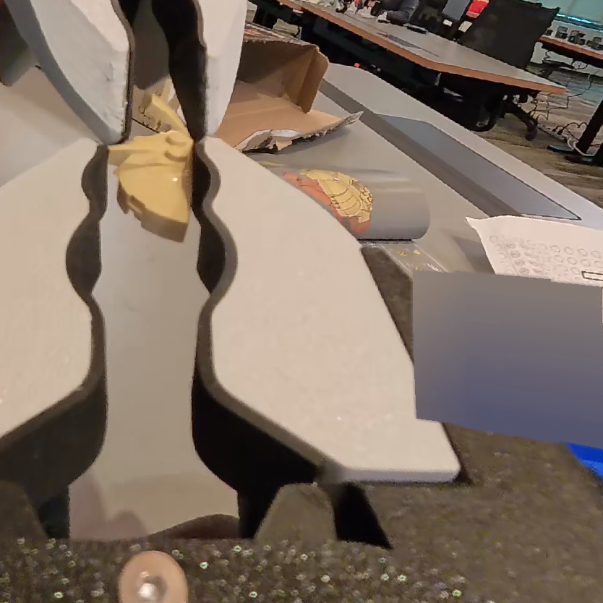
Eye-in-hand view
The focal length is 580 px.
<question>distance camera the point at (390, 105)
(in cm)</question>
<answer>Maybe 84.7 centimeters.</answer>
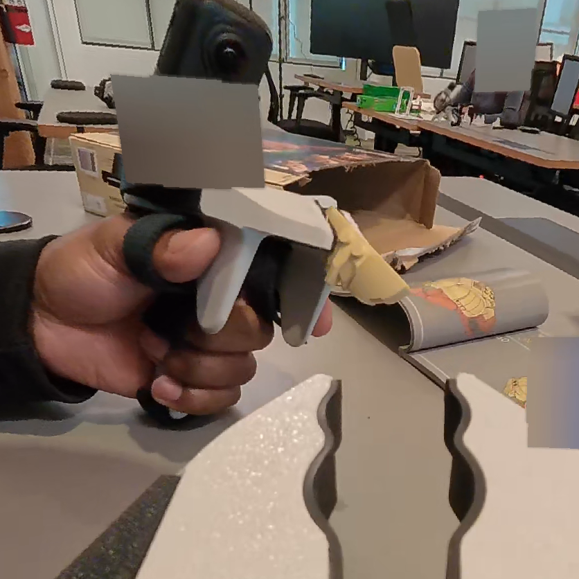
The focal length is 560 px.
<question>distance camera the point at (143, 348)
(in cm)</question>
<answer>Maybe 28.4 centimeters.</answer>
